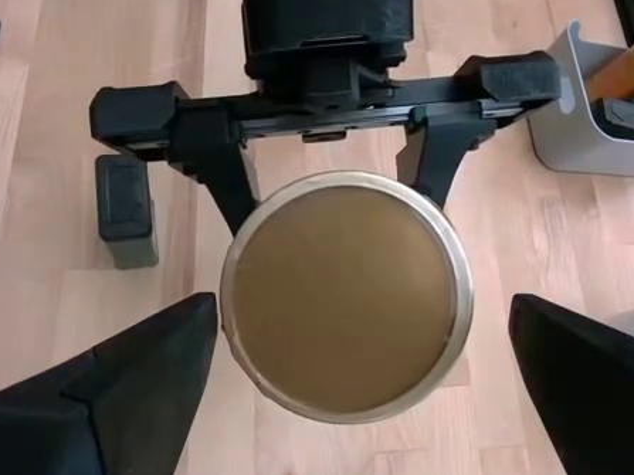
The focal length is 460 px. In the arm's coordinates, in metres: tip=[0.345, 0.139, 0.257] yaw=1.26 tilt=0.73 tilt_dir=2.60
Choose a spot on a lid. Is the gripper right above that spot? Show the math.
Lid: pixel (346, 298)
Going straight down, the gripper lands at: (366, 308)
Error right in the image ≈ -0.005 m
Error up in the image ≈ 0.002 m
Image right, in the arm's axes = (cos(yaw), sin(yaw)) = (cos(1.26), sin(1.26)) = (0.306, 0.952)
Image up, in the arm's axes = (-sin(yaw), cos(yaw)) = (-0.952, 0.306)
Move = error right × image right + error up × image up = -0.005 × (0.306, 0.952) + 0.002 × (-0.952, 0.306) = (-0.003, -0.004) m
Goal = tip + move = (0.345, 0.139) + (-0.003, -0.004) = (0.342, 0.135) m
Distance to move = √((-0.003)² + (-0.004)²) = 0.005 m
Lined up (within 0.02 m)? 0.005 < 0.02, so yes
